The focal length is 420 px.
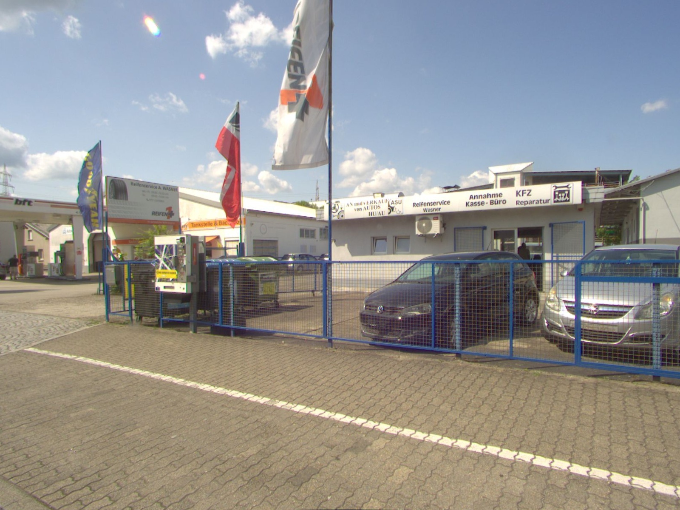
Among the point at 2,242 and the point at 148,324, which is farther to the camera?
the point at 2,242

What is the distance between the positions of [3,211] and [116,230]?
41.7 feet

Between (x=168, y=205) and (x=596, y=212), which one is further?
(x=596, y=212)

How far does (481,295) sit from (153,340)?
210 inches

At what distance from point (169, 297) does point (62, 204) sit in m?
24.6

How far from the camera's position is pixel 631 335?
4911 millimetres

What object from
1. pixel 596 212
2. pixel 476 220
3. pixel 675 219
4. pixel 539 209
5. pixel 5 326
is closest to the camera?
pixel 5 326

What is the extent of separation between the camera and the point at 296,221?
34947mm

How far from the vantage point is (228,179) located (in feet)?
43.3

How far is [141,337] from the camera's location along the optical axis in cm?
731

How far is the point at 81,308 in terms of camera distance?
12219 mm

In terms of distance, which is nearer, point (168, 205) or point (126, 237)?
point (168, 205)

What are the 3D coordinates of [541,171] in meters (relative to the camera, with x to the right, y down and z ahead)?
(34.23, -13.52, 70.60)

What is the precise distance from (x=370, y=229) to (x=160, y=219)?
8.20 metres

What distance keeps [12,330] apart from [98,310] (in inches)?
127

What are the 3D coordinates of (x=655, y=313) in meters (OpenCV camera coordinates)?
(3.76, 0.67, 4.91)

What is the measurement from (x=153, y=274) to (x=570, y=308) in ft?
25.1

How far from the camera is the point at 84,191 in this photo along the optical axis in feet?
57.7

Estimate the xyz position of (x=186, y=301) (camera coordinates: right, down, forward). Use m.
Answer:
(-2.84, 0.84, 7.76)

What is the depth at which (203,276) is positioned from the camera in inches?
310

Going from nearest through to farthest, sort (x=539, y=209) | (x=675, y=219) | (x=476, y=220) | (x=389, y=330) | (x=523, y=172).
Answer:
(x=389, y=330) → (x=539, y=209) → (x=476, y=220) → (x=675, y=219) → (x=523, y=172)

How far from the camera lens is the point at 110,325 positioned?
8.84 metres

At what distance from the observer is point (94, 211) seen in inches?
694
